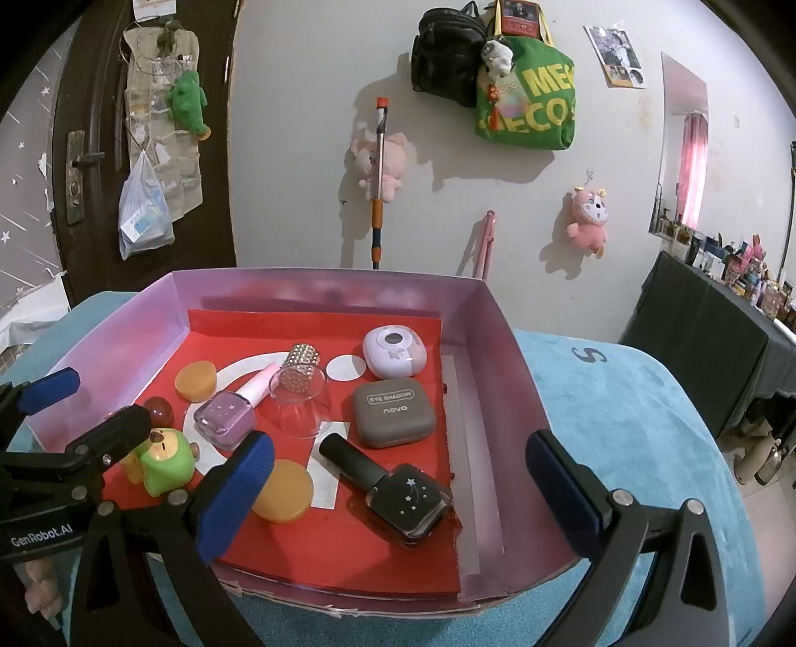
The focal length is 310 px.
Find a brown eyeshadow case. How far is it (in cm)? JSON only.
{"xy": [393, 412], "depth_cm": 18.3}
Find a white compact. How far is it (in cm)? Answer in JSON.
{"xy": [393, 349], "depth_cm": 22.5}
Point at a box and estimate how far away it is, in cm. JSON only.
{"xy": [512, 547], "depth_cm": 12.1}
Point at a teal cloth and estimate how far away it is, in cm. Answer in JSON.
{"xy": [620, 414], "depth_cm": 20.9}
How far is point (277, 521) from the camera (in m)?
0.12
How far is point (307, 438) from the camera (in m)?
0.19
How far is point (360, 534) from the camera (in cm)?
13.5
